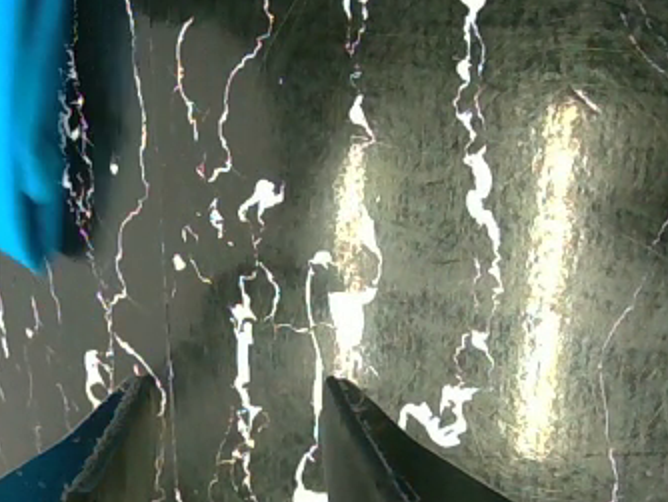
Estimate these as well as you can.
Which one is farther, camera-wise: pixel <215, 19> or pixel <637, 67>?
Pixel <215, 19> lies farther out.
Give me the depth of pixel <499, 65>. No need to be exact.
198 millimetres from the camera.
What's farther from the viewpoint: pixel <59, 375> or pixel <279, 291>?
Pixel <59, 375> is the more distant one.
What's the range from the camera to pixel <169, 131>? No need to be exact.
It's 280 millimetres away.
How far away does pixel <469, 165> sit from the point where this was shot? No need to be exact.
Estimated at 209 millimetres.
